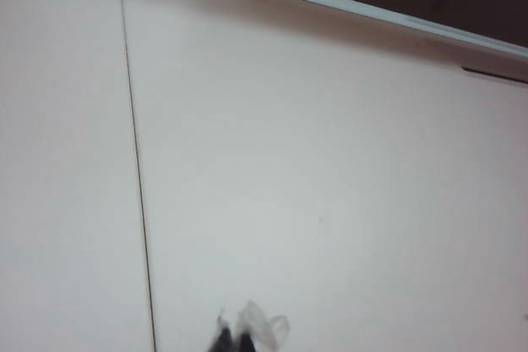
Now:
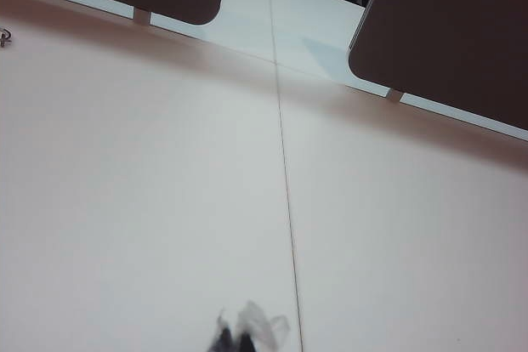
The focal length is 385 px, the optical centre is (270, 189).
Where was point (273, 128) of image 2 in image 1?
[115, 28]
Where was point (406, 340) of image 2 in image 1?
[270, 228]
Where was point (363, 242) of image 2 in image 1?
[226, 141]
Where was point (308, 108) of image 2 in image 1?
[161, 3]
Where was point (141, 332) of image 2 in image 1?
out of view
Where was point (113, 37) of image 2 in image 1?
out of view
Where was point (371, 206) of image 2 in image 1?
[236, 102]
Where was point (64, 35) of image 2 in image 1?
out of view
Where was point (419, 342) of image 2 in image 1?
[283, 227]
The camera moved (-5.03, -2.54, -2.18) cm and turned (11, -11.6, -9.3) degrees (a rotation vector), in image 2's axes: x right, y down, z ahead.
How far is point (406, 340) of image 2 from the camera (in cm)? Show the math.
Match in image 1: (270, 228)
Lens distortion: small
Without the rotation = (270, 228) rotated by (-11, 11.6, 9.3) degrees = (337, 313)
Shift in x = 337 − 406 = -69 px
Pixels from centre = 337 − 270 = 67 px
Depth = (focal length × move right − pixels from centre × move ahead) / shift = (385 × (-5.03) − 67 × (-2.18)) / (-69) = (-1936.55 − (-146.06)) / (-69) = -1790.49 / (-69) = 25.9 cm
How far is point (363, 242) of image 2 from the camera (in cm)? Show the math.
Match in image 1: (226, 141)
Lens distortion: small
Without the rotation = (226, 141) rotated by (-11, 11.6, 9.3) degrees = (306, 215)
Shift in x = 306 − 363 = -57 px
Pixels from centre = 306 − 270 = 36 px
Depth = (focal length × move right − pixels from centre × move ahead) / shift = (385 × (-5.03) − 36 × (-2.18)) / (-57) = (-1936.55 − (-78.48)) / (-57) = -1858.07 / (-57) = 32.6 cm
